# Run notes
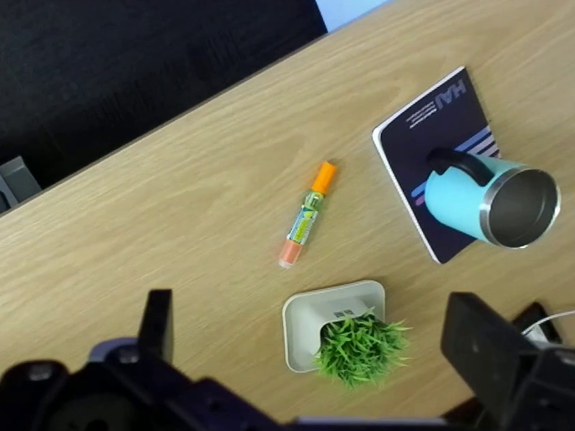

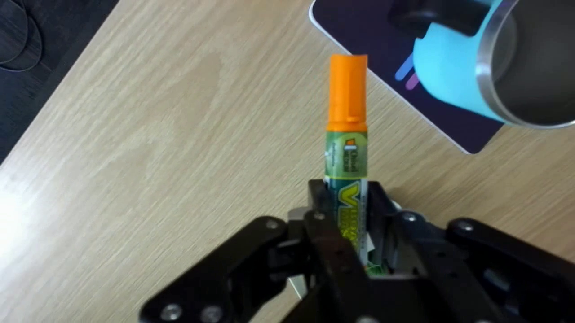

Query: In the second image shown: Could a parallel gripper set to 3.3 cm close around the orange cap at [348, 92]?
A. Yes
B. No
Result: A
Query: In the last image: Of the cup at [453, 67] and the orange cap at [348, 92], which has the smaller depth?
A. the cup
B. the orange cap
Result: B
